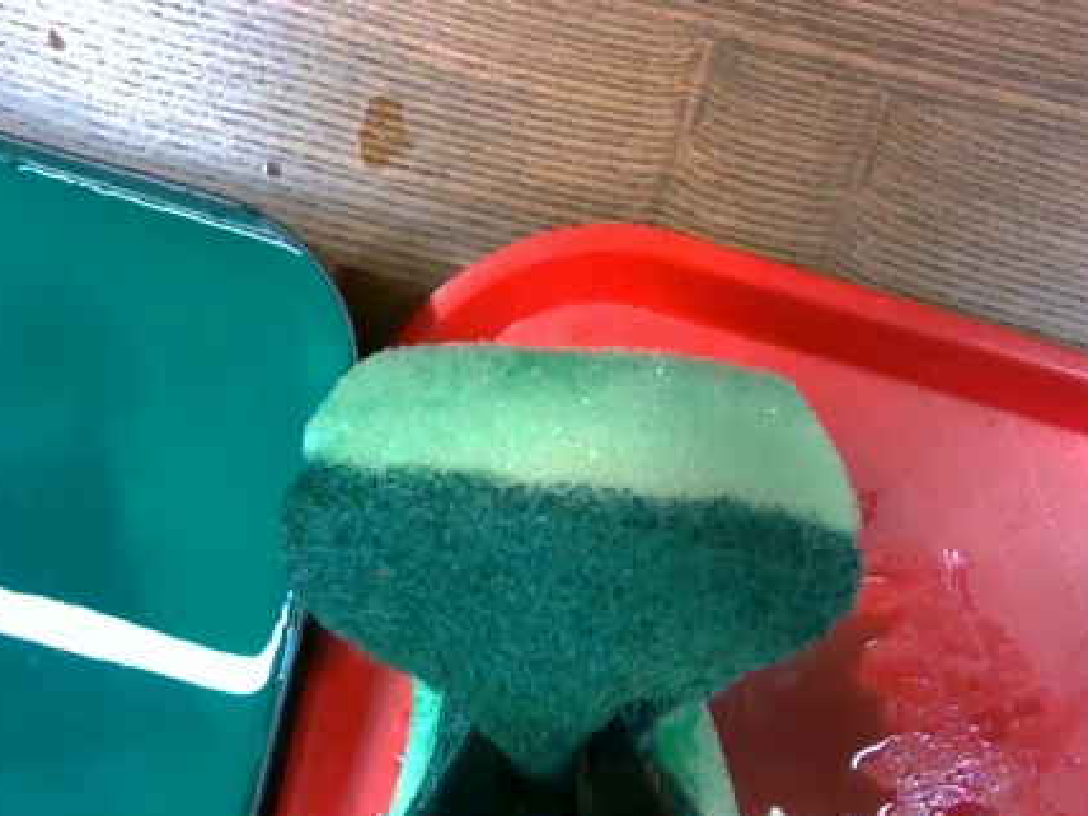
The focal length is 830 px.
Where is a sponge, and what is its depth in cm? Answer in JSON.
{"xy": [570, 519], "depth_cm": 7.2}
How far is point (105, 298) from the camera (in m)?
0.162
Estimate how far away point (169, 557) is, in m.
0.177
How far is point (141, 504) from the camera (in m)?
0.174
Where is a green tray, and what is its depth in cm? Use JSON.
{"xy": [47, 339], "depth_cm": 16.3}
